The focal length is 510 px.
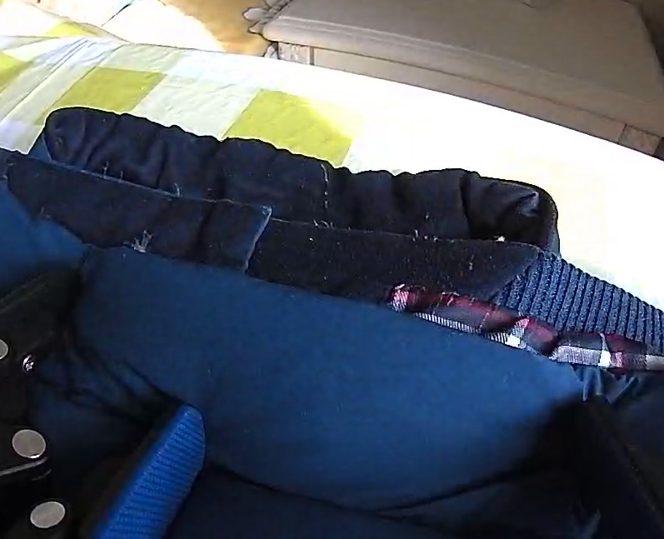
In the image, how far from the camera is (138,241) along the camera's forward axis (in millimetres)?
150

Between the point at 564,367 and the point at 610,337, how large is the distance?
0.062 ft

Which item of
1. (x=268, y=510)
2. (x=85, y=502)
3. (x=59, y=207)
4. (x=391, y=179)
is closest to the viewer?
(x=85, y=502)

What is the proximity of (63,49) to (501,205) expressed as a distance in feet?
0.967

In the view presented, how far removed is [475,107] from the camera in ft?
0.789

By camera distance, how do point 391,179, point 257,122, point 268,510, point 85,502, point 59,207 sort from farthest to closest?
point 257,122 > point 391,179 > point 59,207 > point 268,510 > point 85,502

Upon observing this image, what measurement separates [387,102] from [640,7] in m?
0.795

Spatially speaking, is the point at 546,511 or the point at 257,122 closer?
the point at 546,511

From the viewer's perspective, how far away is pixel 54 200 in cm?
15.5

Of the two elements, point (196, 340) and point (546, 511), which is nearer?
point (546, 511)

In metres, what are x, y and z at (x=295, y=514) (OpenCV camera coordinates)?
(-0.009, 0.052, 0.101)

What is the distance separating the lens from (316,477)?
0.103m

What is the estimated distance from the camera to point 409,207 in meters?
0.170

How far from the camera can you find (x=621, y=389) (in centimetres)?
10.6

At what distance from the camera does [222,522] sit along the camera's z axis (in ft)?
0.325

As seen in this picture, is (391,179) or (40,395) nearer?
(40,395)

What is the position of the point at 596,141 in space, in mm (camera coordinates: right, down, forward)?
(132, -66, 229)

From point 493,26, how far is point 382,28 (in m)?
0.152

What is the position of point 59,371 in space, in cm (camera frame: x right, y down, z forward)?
(-7.3, 2.6, 12.1)

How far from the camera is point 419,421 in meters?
0.102

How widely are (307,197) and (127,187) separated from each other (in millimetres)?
61

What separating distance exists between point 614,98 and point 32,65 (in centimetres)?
58.6

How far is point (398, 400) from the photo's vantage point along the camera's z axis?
10.4 cm
